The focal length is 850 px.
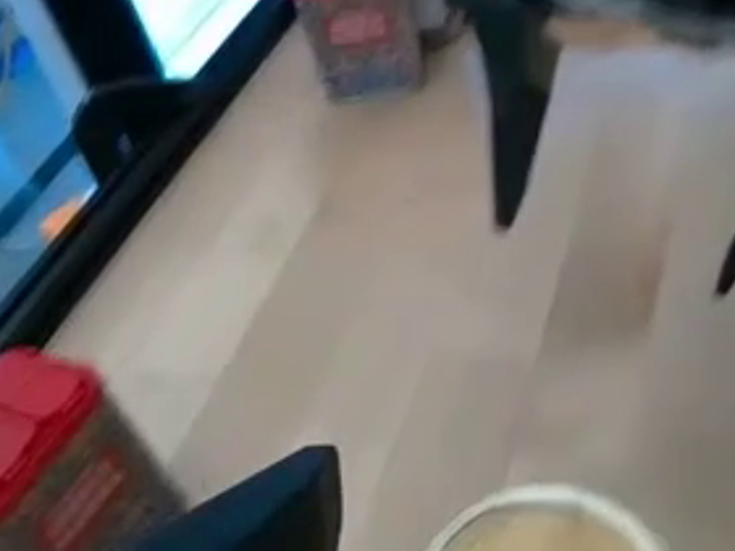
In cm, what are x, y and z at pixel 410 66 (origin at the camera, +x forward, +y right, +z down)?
(53.4, 2.9, -12.7)

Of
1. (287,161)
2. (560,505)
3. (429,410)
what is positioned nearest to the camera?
(560,505)

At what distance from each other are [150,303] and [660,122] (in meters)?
0.290

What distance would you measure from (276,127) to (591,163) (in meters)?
0.200

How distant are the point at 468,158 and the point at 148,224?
0.181 metres

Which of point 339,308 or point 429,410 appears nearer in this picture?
point 429,410

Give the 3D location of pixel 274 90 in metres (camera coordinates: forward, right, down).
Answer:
(0.580, -0.057, -0.119)

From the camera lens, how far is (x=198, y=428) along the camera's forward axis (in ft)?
1.244

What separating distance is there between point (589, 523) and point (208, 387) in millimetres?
248

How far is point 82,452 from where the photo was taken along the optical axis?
298 millimetres

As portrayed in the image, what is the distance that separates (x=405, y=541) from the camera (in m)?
0.313

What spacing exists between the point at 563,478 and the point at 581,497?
0.139 m

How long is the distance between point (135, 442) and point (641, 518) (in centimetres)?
18.6

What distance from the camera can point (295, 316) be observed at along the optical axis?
418mm

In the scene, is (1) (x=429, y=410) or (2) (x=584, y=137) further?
(2) (x=584, y=137)

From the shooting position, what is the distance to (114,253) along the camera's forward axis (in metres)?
0.484

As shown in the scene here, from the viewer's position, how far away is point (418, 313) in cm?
40.0

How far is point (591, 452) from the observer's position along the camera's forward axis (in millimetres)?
321

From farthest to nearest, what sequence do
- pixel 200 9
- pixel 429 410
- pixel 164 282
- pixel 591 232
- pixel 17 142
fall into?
pixel 200 9 > pixel 17 142 > pixel 164 282 > pixel 591 232 > pixel 429 410

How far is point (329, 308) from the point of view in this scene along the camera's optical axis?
41.7cm

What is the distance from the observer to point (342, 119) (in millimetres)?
539

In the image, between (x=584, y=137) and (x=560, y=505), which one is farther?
(x=584, y=137)

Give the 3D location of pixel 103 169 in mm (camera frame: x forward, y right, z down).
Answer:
(543, -154, -62)
